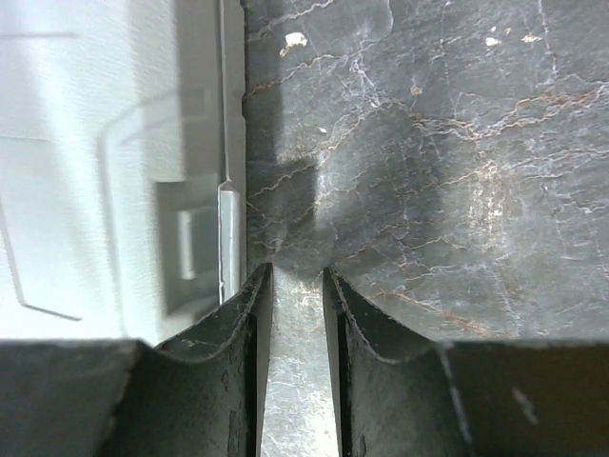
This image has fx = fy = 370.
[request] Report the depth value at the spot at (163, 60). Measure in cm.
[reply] 10.1 centimetres
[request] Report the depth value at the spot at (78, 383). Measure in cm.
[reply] 3.2 centimetres
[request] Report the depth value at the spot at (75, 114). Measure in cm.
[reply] 10.7 centimetres
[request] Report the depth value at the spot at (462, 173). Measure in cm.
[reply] 12.8 centimetres
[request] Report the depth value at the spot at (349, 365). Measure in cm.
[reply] 7.8 centimetres
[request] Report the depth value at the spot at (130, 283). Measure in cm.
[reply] 11.8 centimetres
